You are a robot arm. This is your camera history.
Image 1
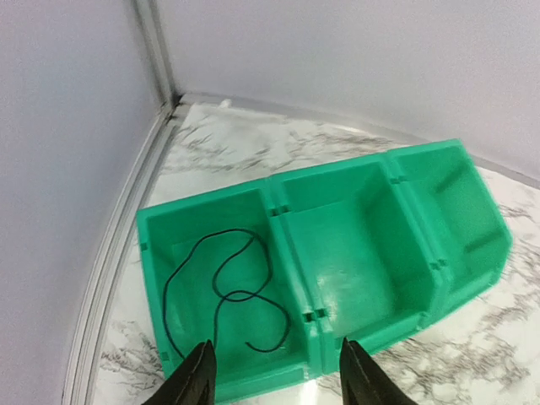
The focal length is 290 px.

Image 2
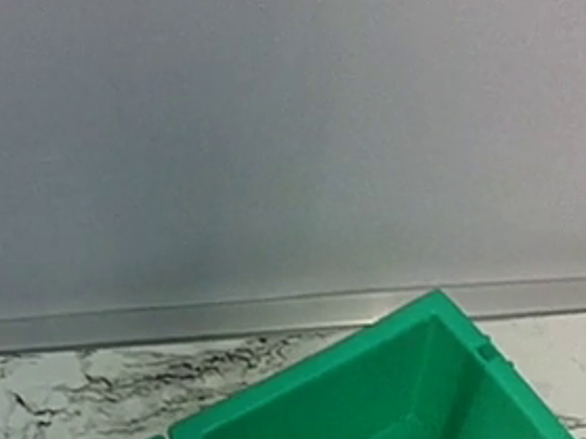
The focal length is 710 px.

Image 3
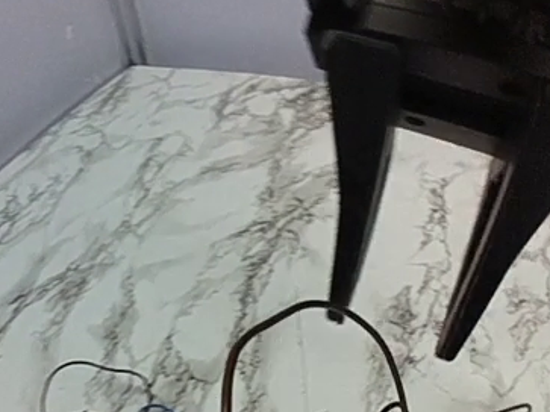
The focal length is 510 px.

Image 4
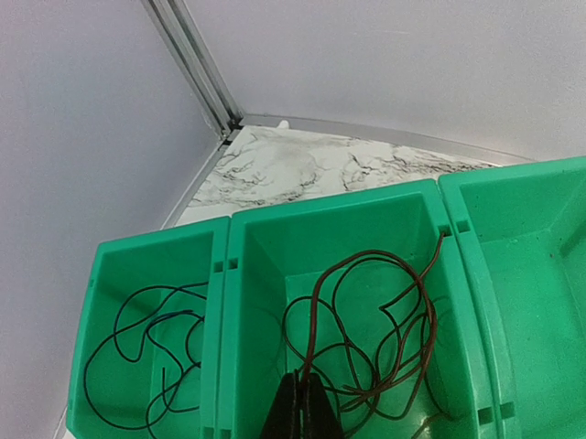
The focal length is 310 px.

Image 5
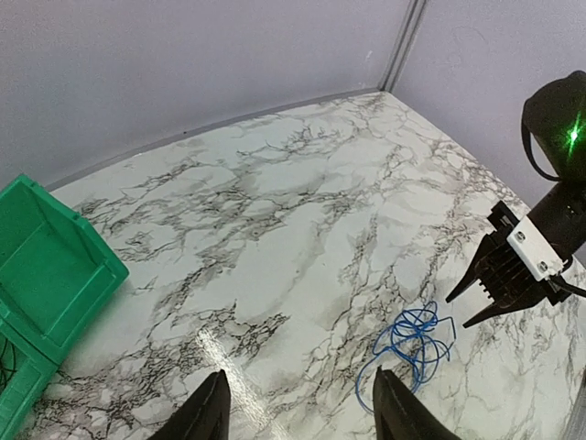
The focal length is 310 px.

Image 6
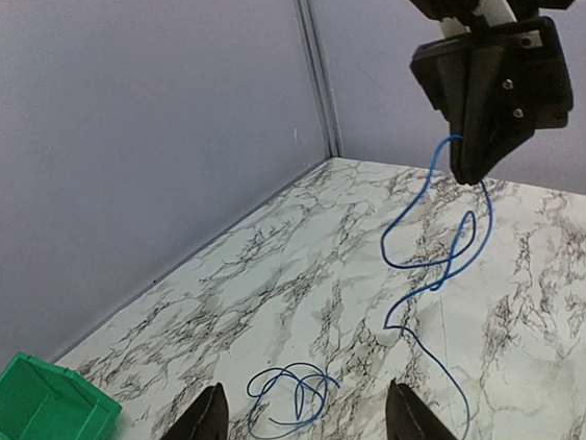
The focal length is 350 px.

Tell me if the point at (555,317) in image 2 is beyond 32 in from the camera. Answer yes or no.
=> No.
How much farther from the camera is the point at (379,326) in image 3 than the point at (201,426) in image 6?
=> 11.1 in.
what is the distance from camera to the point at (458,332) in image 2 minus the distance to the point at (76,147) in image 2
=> -2.0 in.
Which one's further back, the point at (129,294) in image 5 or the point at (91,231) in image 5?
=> The point at (129,294) in image 5.
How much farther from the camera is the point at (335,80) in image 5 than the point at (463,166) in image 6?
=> 18.4 in.
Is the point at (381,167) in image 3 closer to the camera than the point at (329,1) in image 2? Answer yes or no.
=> Yes.
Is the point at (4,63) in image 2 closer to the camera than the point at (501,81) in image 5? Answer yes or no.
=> Yes.
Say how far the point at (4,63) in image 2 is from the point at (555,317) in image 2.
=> 11.7 in.
